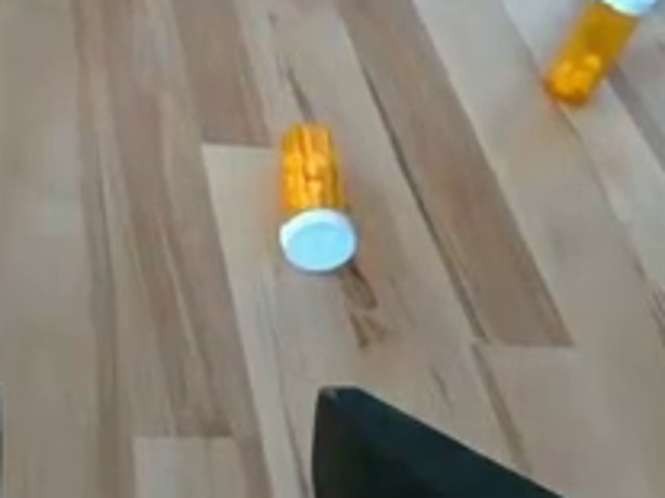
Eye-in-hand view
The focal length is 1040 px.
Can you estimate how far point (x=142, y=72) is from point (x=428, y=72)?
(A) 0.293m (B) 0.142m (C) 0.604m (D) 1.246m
B
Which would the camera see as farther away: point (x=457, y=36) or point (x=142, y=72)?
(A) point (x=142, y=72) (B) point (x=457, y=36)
B
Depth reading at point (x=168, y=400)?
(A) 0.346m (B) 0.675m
A
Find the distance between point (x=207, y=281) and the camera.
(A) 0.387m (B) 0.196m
A
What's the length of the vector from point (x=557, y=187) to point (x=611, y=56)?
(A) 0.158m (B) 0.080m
B
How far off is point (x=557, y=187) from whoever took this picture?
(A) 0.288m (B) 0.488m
B
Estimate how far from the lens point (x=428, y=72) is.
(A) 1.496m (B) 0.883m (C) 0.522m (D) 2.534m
C
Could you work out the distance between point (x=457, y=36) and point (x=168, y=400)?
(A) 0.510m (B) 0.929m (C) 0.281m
C
